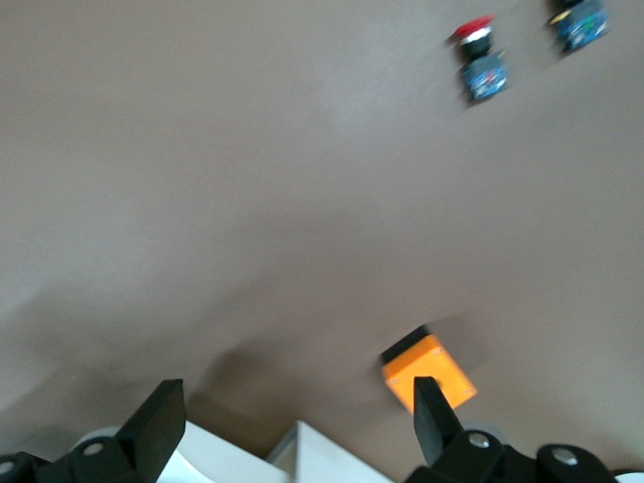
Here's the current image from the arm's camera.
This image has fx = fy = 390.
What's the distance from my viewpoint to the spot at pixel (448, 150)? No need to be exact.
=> 18 in
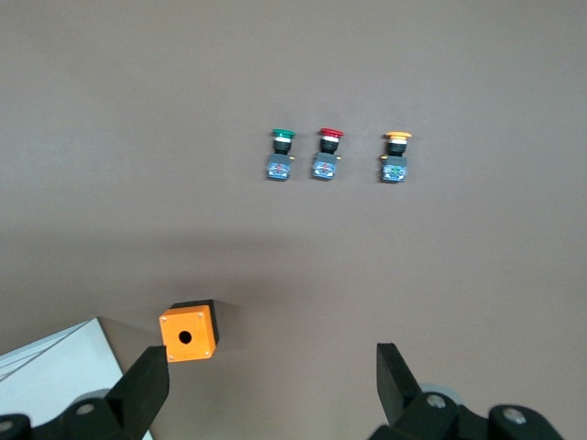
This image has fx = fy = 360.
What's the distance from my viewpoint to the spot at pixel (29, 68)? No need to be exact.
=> 23 in
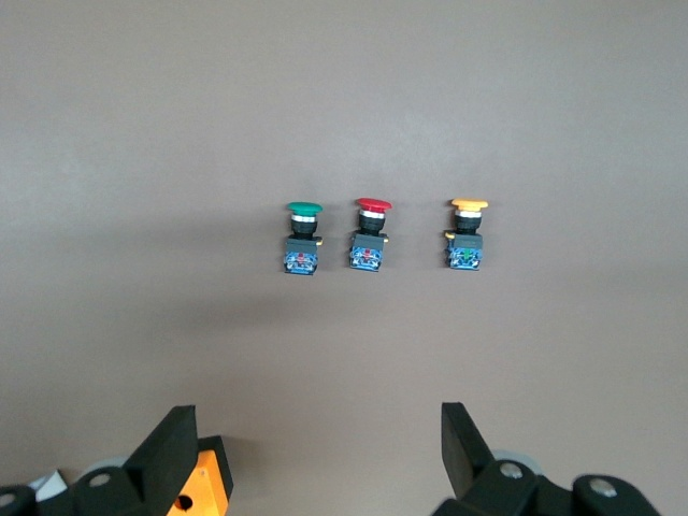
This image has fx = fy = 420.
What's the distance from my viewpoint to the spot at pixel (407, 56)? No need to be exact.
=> 18 in
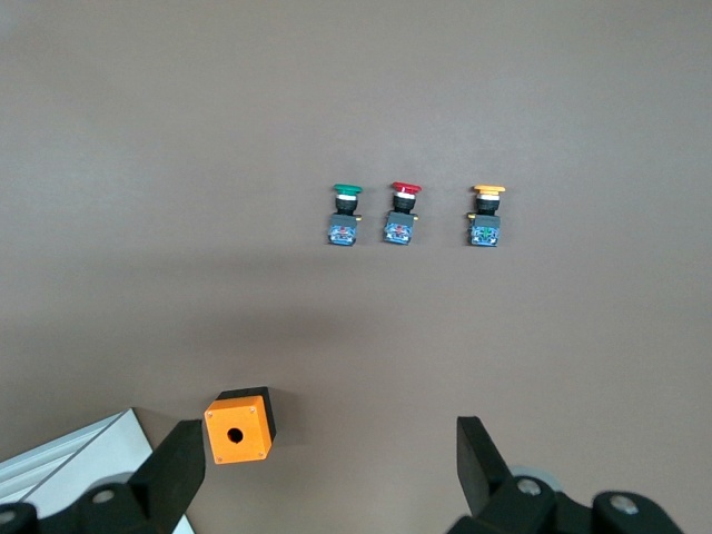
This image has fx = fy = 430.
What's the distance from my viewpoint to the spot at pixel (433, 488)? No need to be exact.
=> 25 in
